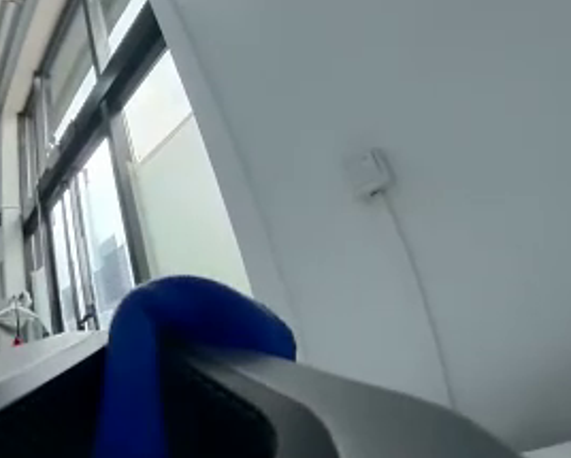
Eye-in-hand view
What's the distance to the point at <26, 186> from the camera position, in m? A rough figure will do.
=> 3.08 meters
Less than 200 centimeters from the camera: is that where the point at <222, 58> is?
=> yes
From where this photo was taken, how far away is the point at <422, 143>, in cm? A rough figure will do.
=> 63 centimeters
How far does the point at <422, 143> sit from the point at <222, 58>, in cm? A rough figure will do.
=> 59 centimeters
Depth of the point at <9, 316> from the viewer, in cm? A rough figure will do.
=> 207 centimeters
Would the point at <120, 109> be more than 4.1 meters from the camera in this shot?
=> no
